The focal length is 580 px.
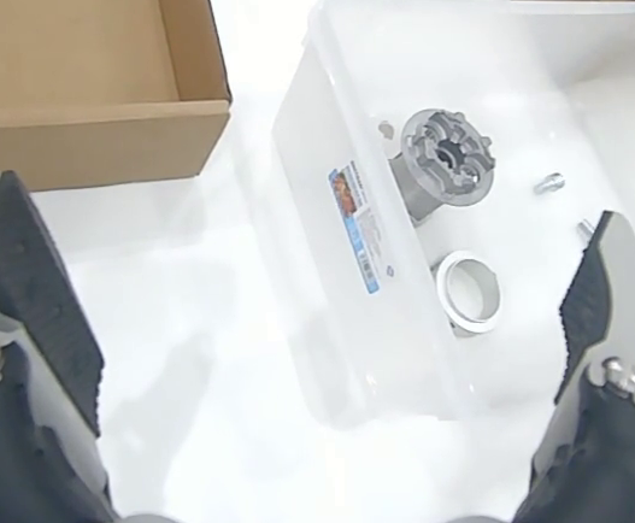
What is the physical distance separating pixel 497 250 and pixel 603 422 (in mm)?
316

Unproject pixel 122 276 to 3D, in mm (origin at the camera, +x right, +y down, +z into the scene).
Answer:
(-94, 7, 276)

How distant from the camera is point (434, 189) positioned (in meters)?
0.303

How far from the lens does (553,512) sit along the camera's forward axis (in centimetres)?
7.5

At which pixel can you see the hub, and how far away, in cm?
(448,154), 31.1 cm

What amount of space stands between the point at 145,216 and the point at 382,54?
0.156 meters

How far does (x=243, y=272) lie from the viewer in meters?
0.302

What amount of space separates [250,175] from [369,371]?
0.122 m

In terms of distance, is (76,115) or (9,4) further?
(9,4)

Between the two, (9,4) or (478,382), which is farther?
(478,382)

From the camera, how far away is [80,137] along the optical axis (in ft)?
0.747

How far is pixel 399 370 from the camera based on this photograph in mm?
266

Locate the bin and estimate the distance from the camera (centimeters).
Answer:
[609, 72], 41.7 centimeters

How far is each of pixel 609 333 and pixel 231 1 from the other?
0.330 metres

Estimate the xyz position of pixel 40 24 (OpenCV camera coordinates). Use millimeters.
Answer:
(-151, -128, 290)

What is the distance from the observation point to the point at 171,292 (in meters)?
0.284

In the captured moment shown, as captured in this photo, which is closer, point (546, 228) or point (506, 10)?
point (506, 10)

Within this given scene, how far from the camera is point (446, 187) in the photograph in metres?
0.306

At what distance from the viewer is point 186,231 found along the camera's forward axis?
295 millimetres
